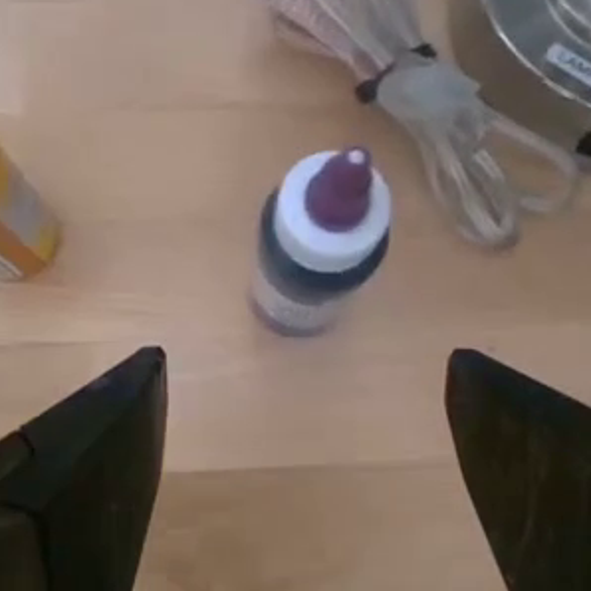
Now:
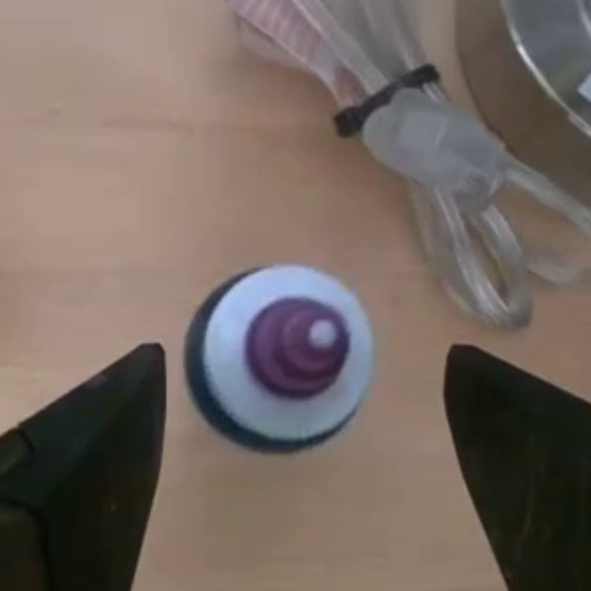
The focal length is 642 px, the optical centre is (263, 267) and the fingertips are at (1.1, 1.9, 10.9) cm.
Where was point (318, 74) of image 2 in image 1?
[340, 56]
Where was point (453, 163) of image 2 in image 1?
[447, 114]
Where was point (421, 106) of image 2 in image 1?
[420, 70]
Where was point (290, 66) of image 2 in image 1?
[318, 53]
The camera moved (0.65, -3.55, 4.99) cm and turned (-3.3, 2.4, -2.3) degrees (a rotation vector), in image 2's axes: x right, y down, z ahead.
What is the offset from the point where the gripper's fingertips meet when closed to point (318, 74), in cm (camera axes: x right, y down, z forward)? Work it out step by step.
Same point in image 1: (340, 56)
Lens distortion: small
Corrected for the turn = (340, 56) rotated by (3.3, -2.4, 2.3) degrees = (323, 18)
Disparity in y = 18 − 74 = -56 px
Pixels from centre = 18 − 267 = -249 px
Depth = (focal length × move down − pixels from centre × move ahead) ÷ disparity = (642 × (-3.55) − (-249) × 4.99) ÷ (-56) = (-2279.1 − (-1242.51)) ÷ (-56) = -1036.59 ÷ (-56) = 18.5 cm
Right of the camera = (x − centre x) × depth ÷ focal length = (318 − 263) × 18.5 ÷ 642 = 1.6 cm
Down from the camera = (y − centre y) × depth ÷ focal length = (74 − 267) × 18.5 ÷ 642 = -5.6 cm
Offset = (right, down, depth) − fingertips = (1.6, -5.6, 18.5) − (1.1, 1.9, 10.9) = (0.5, -7.5, 7.6) cm
Would closing now pinch that exact spot? no
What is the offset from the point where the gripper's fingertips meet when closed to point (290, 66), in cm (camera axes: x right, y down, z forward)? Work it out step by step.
Same point in image 1: (318, 53)
Lens distortion: small
Corrected for the turn = (318, 53) rotated by (3.3, -2.4, 2.3) degrees = (301, 14)
Disparity in y = 14 − 66 = -52 px
Pixels from centre = 14 − 267 = -253 px
Depth = (focal length × move down − pixels from centre × move ahead) ÷ disparity = (642 × (-3.55) − (-253) × 4.99) ÷ (-52) = (-2279.1 − (-1262.47)) ÷ (-52) = -1016.63 ÷ (-52) = 19.6 cm
Right of the camera = (x − centre x) × depth ÷ focal length = (290 − 263) × 19.6 ÷ 642 = 0.8 cm
Down from the camera = (y − centre y) × depth ÷ focal length = (66 − 267) × 19.6 ÷ 642 = -6.1 cm
Offset = (right, down, depth) − fingertips = (0.8, -6.1, 19.6) − (1.1, 1.9, 10.9) = (-0.3, -8.0, 8.7) cm
Would closing now pinch that exact spot? no
